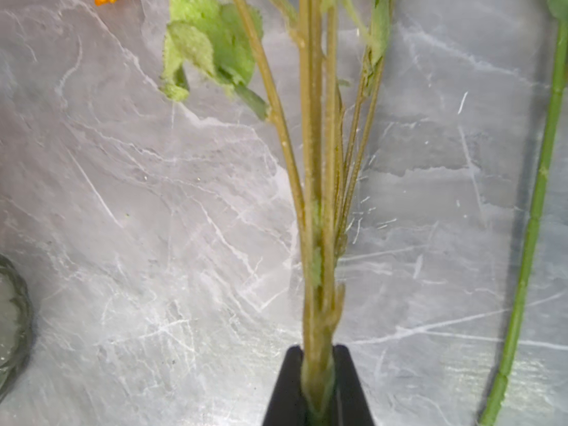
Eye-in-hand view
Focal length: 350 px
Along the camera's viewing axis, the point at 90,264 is 234 millimeters out.
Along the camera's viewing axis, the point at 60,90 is 252 millimeters out.
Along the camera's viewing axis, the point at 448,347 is 169 millimeters out.
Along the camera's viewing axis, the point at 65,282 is 239 millimeters out.
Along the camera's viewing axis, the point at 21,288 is 238 millimeters out.
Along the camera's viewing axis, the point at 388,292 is 178 millimeters out.
